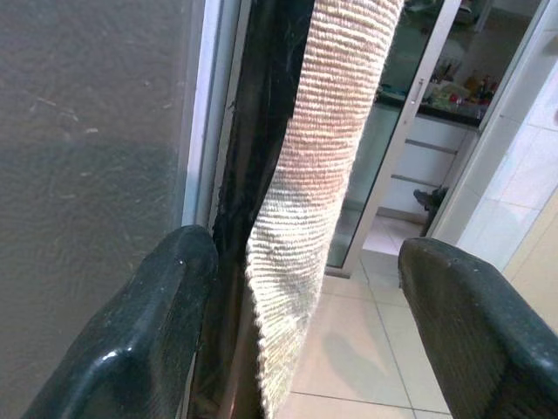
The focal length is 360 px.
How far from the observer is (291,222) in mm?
95

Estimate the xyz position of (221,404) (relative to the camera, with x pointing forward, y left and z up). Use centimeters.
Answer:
(11.9, 2.0, -6.4)

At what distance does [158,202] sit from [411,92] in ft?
4.10

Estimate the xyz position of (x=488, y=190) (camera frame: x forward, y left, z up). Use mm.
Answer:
(1204, -706, 81)

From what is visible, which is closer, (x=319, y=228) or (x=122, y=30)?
(x=122, y=30)

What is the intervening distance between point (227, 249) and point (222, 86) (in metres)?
0.04

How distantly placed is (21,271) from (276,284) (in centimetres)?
7.5

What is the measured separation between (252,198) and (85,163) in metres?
0.04

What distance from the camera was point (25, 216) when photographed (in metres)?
0.10

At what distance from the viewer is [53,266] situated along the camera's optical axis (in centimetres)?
10.6

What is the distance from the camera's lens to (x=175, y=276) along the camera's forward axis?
74 millimetres

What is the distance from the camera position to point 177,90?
0.09m

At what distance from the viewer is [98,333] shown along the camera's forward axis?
0.06 m

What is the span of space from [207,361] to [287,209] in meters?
0.06

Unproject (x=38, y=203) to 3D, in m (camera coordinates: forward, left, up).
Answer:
(0.095, 0.065, 0.003)

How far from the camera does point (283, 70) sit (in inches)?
3.03

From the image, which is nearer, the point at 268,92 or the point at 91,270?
the point at 268,92

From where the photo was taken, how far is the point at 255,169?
8.7cm

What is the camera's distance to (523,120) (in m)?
1.10

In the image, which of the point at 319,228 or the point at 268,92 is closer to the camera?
the point at 268,92

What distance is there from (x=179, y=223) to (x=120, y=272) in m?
0.03
